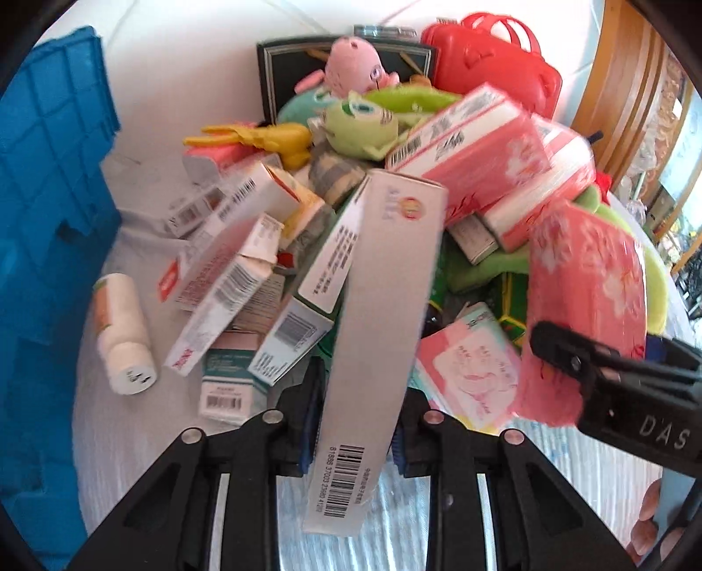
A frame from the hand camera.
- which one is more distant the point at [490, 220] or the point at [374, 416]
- the point at [490, 220]
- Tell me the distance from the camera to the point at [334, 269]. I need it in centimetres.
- 15.3 centimetres
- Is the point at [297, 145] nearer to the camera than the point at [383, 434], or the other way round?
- the point at [383, 434]
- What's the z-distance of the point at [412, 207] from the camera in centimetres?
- 7.2 centimetres
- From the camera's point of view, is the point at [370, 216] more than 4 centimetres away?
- yes
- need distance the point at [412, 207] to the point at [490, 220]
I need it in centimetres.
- 14.2 centimetres
